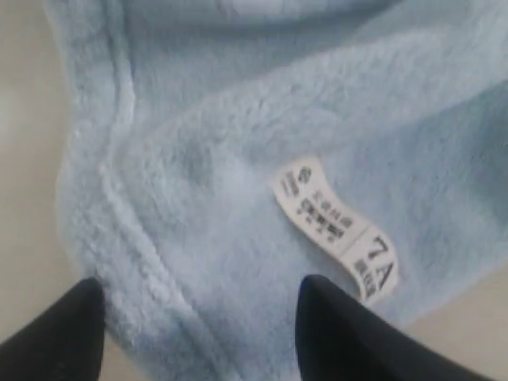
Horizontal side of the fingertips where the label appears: right
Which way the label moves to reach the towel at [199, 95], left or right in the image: left.
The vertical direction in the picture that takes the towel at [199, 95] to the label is down.
